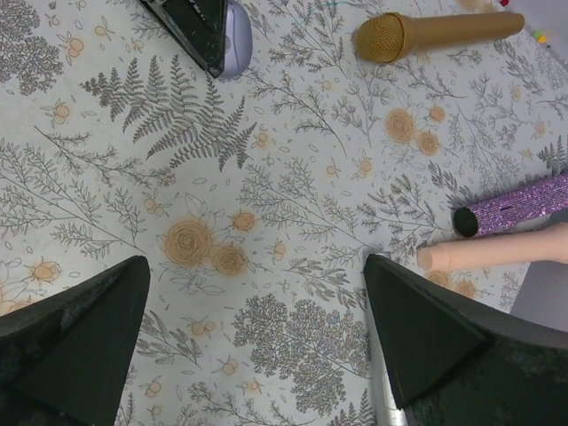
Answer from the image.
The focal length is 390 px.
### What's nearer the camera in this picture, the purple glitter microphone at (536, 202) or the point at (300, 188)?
point at (300, 188)

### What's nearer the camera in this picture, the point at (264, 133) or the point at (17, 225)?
point at (17, 225)

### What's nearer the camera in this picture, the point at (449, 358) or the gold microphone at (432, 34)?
point at (449, 358)

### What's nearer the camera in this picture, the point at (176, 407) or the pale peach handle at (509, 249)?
point at (176, 407)

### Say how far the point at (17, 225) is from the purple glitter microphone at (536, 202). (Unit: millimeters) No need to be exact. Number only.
531

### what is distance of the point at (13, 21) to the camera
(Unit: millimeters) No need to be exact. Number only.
301

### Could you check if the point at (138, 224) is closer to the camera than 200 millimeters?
No

